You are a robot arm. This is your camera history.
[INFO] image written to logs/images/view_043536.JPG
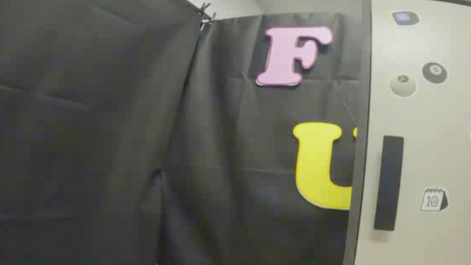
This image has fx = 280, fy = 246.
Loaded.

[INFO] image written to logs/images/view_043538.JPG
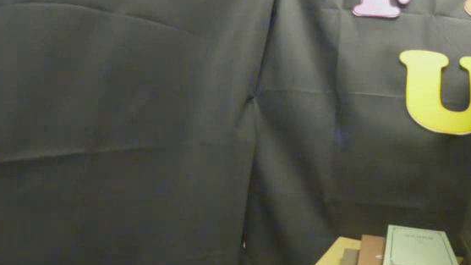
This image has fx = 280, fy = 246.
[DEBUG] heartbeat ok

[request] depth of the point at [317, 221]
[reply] 36.0 in
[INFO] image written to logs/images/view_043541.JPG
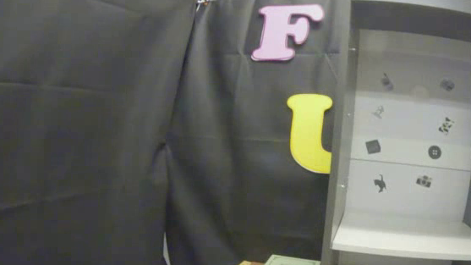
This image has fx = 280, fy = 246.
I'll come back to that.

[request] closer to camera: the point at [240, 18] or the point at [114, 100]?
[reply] The point at [114, 100]
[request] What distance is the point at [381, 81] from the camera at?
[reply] 28.2 in
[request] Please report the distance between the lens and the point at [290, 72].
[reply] 42.5 in
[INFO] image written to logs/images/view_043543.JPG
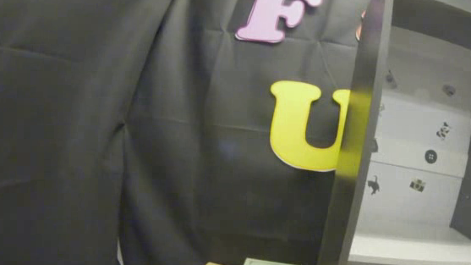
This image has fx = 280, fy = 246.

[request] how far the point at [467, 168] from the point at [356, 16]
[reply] 31.0 in
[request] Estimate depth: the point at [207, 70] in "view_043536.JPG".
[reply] 48.7 in
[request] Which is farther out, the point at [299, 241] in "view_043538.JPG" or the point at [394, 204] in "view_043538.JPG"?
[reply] The point at [299, 241] in "view_043538.JPG"
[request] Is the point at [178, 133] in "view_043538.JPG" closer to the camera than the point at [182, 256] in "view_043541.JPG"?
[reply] Yes
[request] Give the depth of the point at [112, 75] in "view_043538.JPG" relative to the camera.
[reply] 26.5 in
